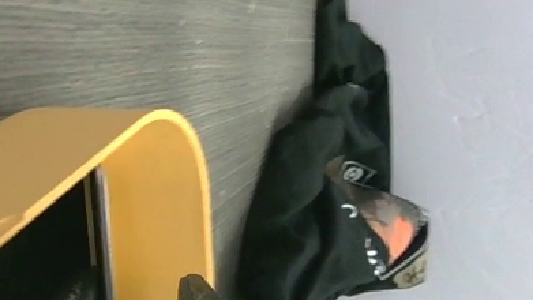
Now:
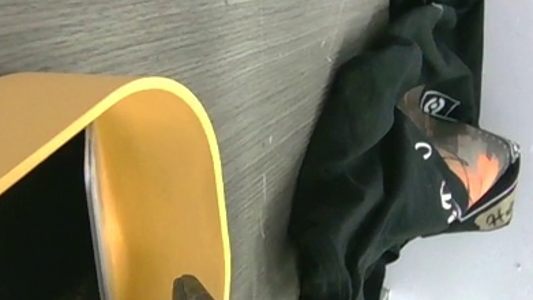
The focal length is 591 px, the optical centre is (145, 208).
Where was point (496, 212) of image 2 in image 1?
[412, 270]
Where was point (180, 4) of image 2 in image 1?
[155, 65]
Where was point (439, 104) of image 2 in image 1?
[357, 173]
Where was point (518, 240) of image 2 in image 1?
[432, 297]
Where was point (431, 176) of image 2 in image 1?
[358, 233]
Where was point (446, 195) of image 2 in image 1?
[371, 251]
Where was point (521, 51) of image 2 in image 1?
[423, 127]
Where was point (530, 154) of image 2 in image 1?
[437, 219]
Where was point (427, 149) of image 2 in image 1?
[352, 210]
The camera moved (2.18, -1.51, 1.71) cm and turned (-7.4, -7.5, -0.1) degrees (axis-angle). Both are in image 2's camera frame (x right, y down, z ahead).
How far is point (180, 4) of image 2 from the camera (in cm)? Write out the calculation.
Match in image 1: (155, 65)
Lens distortion: small
With the camera's turn undone = (155, 65) rotated by (7.4, 7.5, 0.1) degrees = (235, -21)
Disparity in x = 235 - 180 = 55 px
Pixels from centre = 235 - 145 = 90 px
Depth = (focal length · move right - pixels from centre · move ahead) / disparity = (591 · 2.18 - 90 · 1.71) / 55 = (1288.38 - 153.9) / 55 = 1134.48 / 55 = 20.6 cm
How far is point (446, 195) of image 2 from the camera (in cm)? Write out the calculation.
Match in image 1: (371, 251)
Lens distortion: small
With the camera's turn undone = (371, 251) rotated by (7.4, 7.5, 0.1) degrees = (465, 175)
Disparity in y = 175 - 195 = -20 px
Pixels from centre = 175 - 208 = -33 px
Depth = (focal length · move down - pixels from centre · move ahead) / disparity = (591 · (-1.51) - (-33) · 1.71) / (-20) = (-892.41 - (-56.43)) / (-20) = -835.98 / (-20) = 41.8 cm
